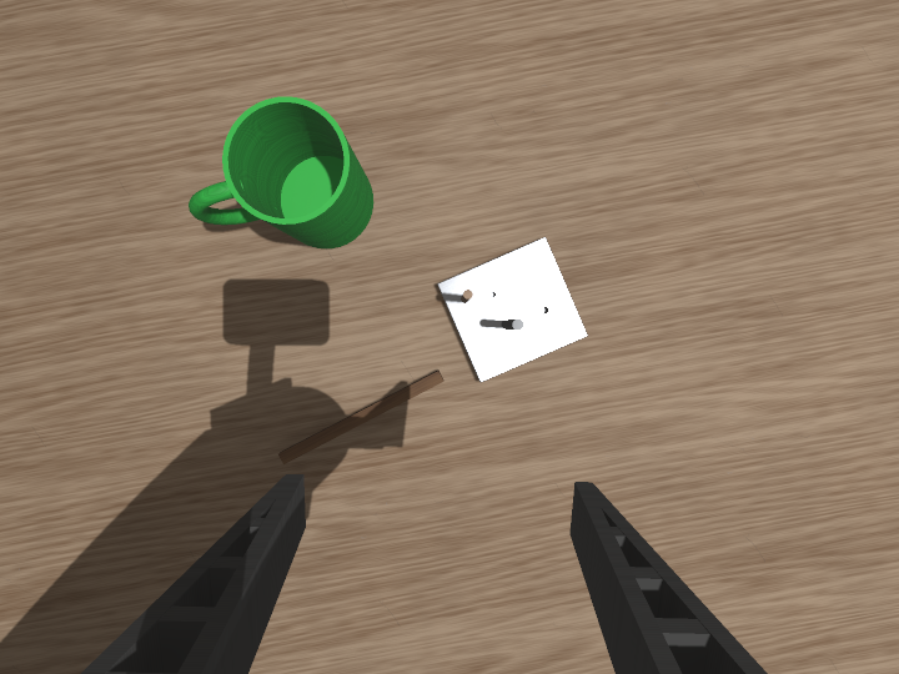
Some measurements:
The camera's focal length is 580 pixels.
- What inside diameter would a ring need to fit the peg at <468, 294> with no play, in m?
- 0.005m
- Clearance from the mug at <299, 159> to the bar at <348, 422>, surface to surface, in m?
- 0.108m
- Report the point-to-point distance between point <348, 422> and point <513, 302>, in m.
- 0.140m
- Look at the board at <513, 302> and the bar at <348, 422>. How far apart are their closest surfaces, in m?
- 0.023m
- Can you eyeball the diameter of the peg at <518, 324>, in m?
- 0.006m
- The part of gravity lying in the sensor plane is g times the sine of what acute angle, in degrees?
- 1 degree
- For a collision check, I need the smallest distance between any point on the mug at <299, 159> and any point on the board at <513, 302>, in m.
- 0.064m
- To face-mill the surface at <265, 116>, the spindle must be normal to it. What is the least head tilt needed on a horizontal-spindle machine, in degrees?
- 0 degrees
